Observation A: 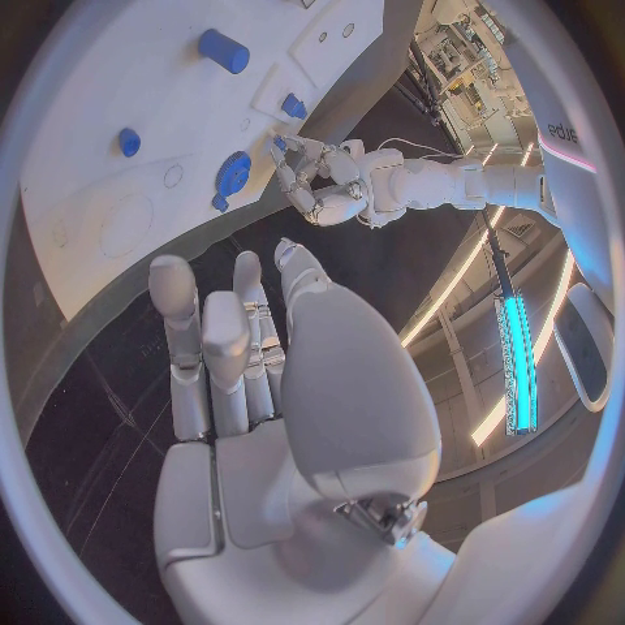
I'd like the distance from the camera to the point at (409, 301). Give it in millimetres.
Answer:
1137 millimeters
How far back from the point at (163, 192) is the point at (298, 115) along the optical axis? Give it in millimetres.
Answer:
70 millimeters
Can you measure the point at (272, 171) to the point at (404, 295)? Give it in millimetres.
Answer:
1102 millimeters
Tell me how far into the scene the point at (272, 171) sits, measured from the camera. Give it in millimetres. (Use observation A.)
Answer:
336 millimeters
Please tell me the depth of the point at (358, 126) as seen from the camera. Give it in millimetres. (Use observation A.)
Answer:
528 millimeters
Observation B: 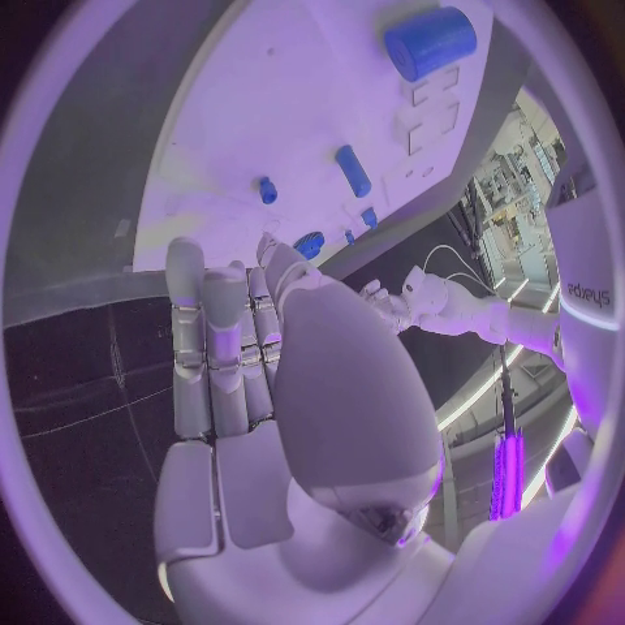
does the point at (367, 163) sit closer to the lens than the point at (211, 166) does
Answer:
no
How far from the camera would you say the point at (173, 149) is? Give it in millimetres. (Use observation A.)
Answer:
108 millimeters
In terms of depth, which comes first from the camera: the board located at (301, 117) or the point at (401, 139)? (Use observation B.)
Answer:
the board located at (301, 117)
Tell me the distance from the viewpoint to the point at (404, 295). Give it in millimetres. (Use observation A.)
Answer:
1117 millimeters
